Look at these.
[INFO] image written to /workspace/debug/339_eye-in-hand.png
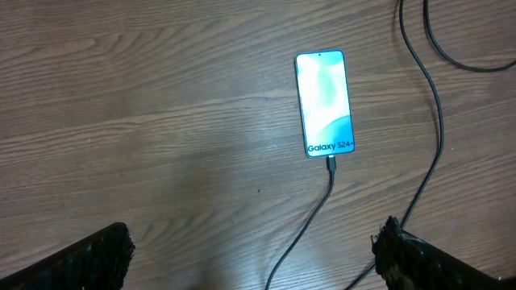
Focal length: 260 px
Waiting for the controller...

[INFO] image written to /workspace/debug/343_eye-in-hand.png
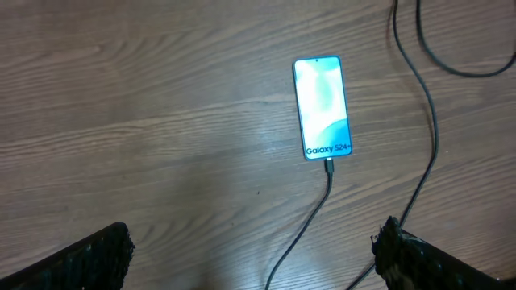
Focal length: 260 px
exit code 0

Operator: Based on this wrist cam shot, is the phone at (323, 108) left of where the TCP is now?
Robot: no
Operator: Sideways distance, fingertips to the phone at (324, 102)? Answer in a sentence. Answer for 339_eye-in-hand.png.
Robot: The lateral shift required before the jaws line up with the phone at (324, 102) is 10.0 centimetres right.
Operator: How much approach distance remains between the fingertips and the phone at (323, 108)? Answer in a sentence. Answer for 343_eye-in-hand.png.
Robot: The gripper's remaining advance to be level with the phone at (323, 108) is 32.3 centimetres.
